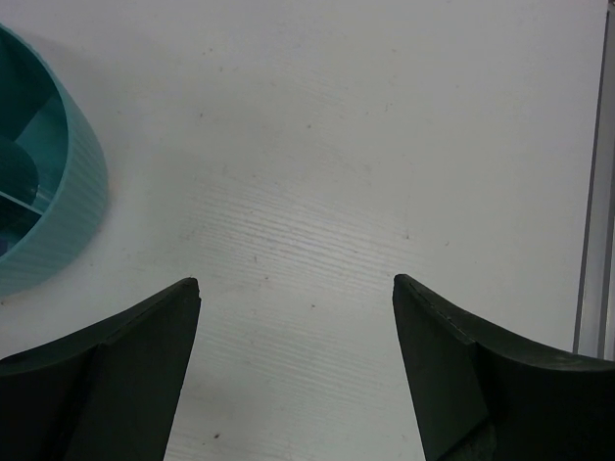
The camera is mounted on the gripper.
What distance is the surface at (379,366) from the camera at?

approximately 298 millimeters

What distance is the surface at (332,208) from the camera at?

approximately 315 millimeters

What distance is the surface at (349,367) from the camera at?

approximately 293 millimeters

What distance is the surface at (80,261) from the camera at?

approximately 267 millimeters

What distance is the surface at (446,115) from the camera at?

approximately 357 millimeters

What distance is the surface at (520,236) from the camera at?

approximately 350 millimeters

